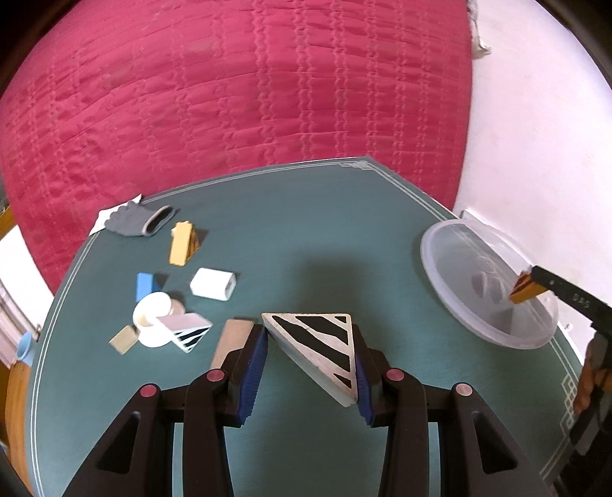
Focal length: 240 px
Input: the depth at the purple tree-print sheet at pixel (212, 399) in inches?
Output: No purple tree-print sheet in view, so I can't say.
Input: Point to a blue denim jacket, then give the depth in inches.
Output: I don't see a blue denim jacket.
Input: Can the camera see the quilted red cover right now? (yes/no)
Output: yes
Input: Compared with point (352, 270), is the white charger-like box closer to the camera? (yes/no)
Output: yes
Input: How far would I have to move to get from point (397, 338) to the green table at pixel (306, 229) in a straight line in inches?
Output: Somewhere around 8.1 in.
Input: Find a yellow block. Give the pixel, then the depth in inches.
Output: (180, 244), 11.6 in
